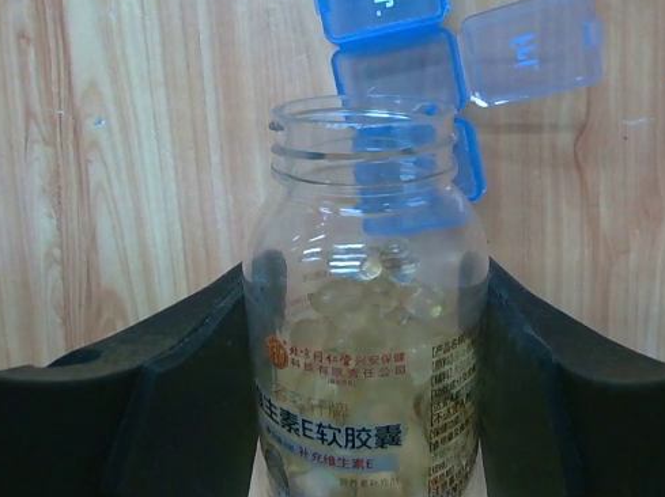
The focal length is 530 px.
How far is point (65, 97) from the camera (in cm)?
18.7
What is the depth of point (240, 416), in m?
0.108
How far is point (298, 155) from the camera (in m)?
0.090
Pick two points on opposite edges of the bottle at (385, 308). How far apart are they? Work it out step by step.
True size ≈ 4.6 cm
Endpoints: (248, 308), (483, 308)
Apparent size = 483 − 248 = 235 px
